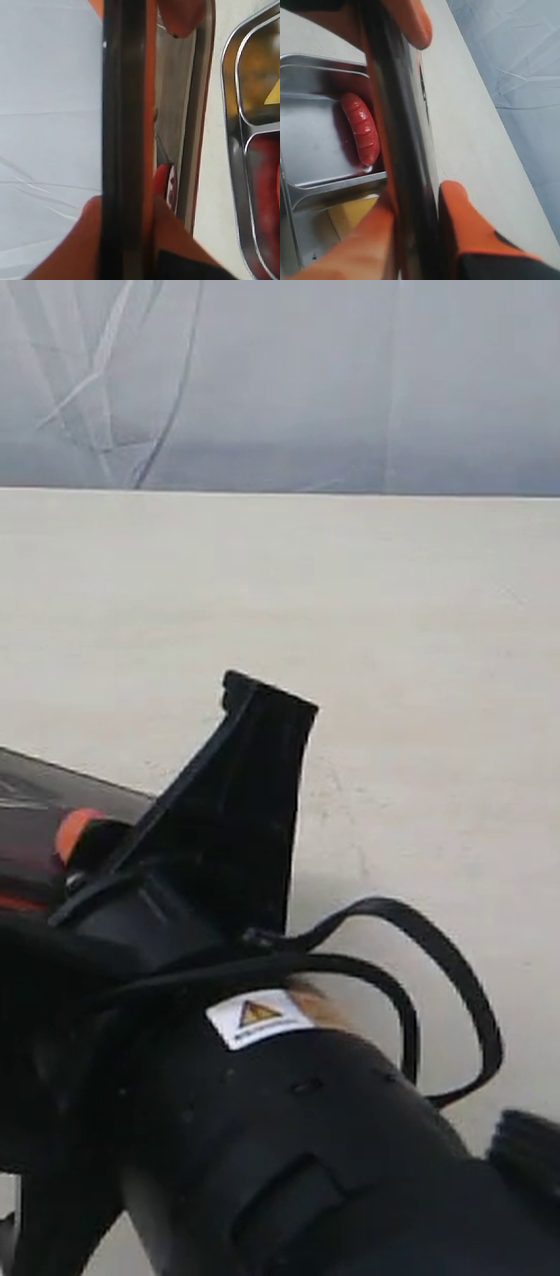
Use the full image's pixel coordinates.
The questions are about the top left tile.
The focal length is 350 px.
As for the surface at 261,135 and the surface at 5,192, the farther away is the surface at 5,192.
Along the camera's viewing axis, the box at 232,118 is thirty-two centimetres out.
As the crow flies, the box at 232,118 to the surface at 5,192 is forty-eight centimetres.
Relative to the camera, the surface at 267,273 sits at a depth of twenty-nine centimetres.
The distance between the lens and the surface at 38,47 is seventy-three centimetres.
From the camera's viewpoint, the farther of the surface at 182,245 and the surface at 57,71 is the surface at 57,71.
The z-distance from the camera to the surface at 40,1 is seventy-five centimetres.
